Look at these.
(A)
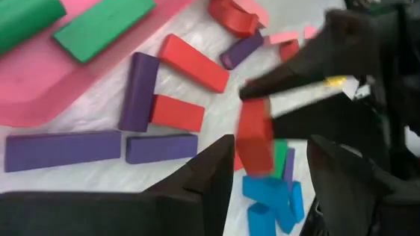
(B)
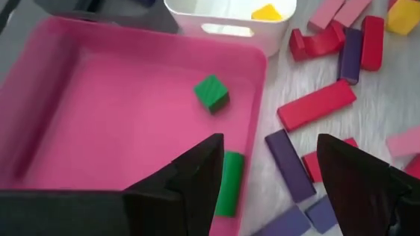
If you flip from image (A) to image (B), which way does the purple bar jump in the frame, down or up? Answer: down
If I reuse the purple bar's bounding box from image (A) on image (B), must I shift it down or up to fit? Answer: down
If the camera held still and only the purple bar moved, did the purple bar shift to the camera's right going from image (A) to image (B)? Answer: yes
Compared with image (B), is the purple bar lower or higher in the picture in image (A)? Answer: higher
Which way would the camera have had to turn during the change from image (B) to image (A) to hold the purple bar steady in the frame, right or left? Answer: left
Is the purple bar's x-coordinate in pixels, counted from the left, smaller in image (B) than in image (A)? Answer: no
